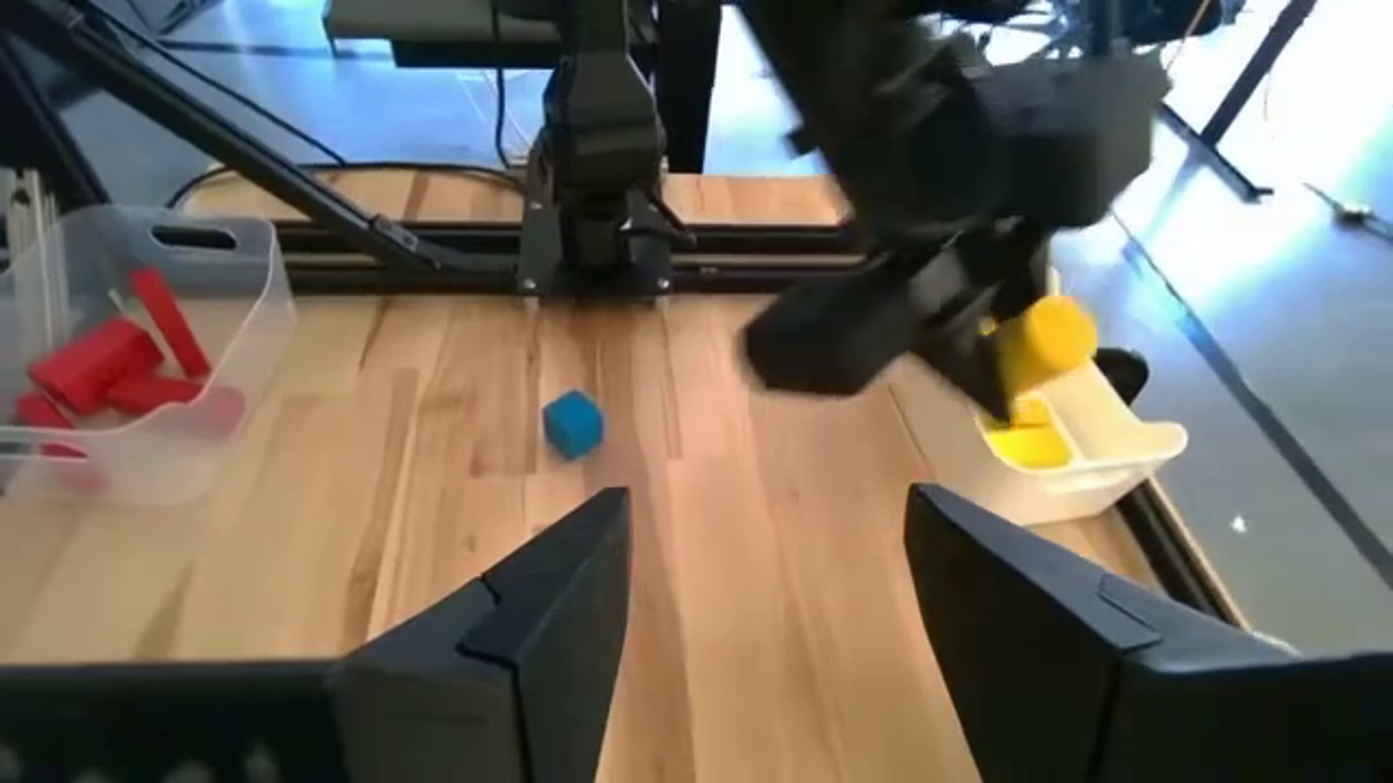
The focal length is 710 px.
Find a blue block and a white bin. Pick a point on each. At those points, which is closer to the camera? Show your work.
Blue block: pixel (573, 420), depth ≈ 47.0 cm
White bin: pixel (157, 455), depth ≈ 39.8 cm
Comparison: 39.8 < 47.0
Closer to the camera: white bin
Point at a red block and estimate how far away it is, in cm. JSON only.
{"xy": [114, 351], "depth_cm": 46.2}
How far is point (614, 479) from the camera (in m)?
0.48
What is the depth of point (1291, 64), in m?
3.15
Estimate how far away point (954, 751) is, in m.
0.38
